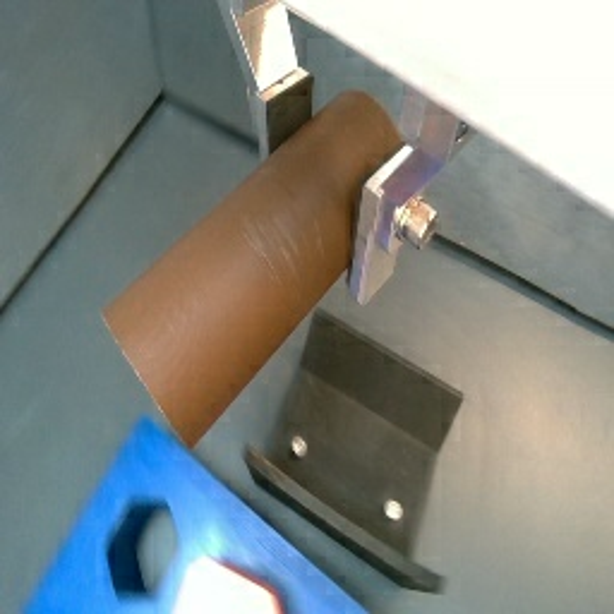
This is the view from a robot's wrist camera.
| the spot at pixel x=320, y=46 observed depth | 35.7 centimetres |
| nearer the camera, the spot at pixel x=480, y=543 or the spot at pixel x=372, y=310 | The spot at pixel x=480, y=543 |
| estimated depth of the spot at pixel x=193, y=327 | 10.9 centimetres |
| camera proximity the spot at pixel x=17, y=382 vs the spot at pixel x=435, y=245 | The spot at pixel x=17, y=382 |
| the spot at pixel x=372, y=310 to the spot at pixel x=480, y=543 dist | 15.8 centimetres |
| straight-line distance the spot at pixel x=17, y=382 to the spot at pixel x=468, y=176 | 41.0 centimetres |
